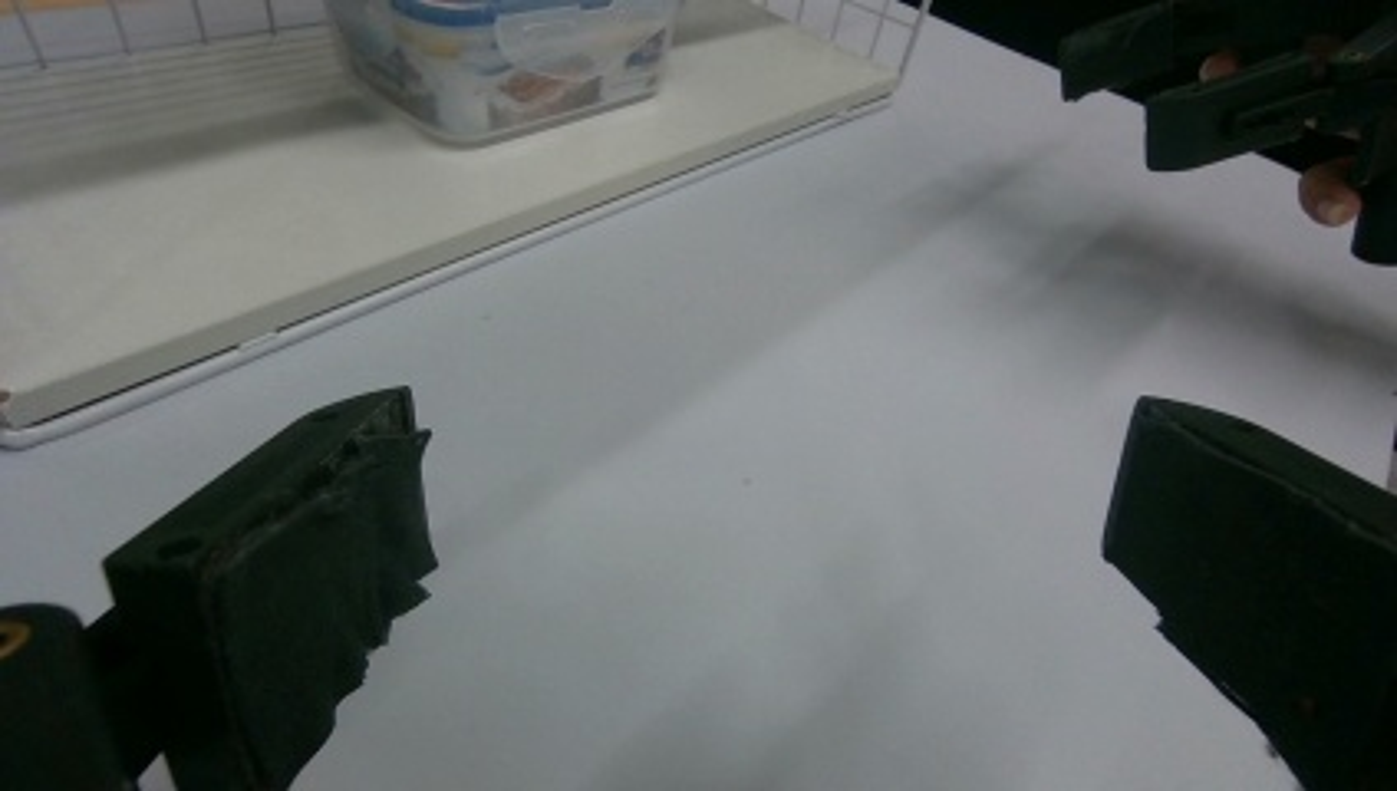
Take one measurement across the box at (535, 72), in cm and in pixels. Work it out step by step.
Actual span: about 11.8 cm
Opposite edges: (354, 72), (660, 72)
Apparent span = 660 - 354 = 306 px
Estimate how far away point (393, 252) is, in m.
0.211
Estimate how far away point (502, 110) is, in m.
0.252
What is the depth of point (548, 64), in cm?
25.1
